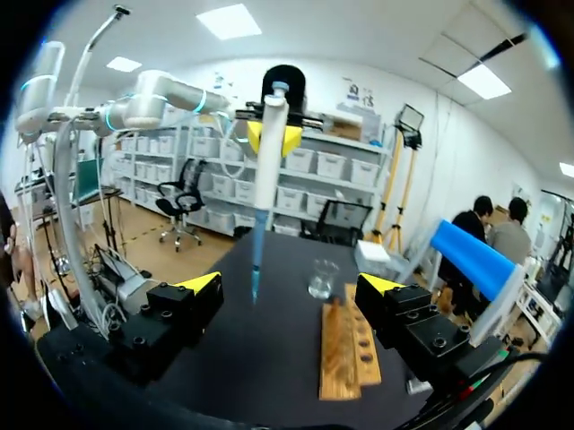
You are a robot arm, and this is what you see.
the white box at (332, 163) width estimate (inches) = 10.3
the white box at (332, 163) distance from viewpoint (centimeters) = 181.1
